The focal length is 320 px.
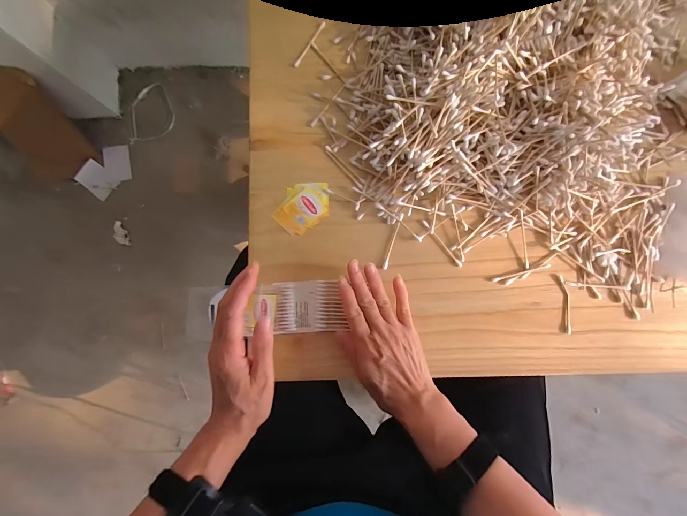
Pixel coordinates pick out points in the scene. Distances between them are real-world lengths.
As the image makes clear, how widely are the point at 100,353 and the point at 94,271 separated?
0.734ft

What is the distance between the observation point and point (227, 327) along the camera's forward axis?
300 millimetres

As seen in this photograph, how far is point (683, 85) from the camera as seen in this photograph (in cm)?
37.8

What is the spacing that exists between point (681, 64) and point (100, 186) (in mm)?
1194

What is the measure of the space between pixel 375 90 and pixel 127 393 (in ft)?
3.31

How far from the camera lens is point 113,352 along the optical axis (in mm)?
884

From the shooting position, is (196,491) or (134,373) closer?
(196,491)

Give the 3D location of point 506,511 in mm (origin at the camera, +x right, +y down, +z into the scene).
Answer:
(130, 201, 257)

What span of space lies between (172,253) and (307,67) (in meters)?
0.74

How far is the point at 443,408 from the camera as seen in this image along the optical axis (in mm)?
318

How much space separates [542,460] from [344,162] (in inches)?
16.81

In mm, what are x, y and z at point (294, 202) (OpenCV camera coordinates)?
(-62, -70, 410)

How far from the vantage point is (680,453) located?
2.666 ft

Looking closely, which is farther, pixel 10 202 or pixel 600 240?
pixel 10 202

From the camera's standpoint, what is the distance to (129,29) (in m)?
0.81

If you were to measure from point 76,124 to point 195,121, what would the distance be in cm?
28.3

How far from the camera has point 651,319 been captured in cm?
37.9

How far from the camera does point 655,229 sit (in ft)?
1.27

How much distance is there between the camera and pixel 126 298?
89.8 centimetres

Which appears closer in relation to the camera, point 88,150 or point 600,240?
point 600,240

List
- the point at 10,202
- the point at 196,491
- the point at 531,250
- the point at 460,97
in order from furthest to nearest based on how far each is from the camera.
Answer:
1. the point at 10,202
2. the point at 531,250
3. the point at 460,97
4. the point at 196,491

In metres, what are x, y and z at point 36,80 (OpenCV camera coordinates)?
(-0.677, -0.392, 0.714)

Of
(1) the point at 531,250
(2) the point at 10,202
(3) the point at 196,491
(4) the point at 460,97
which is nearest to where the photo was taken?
(3) the point at 196,491
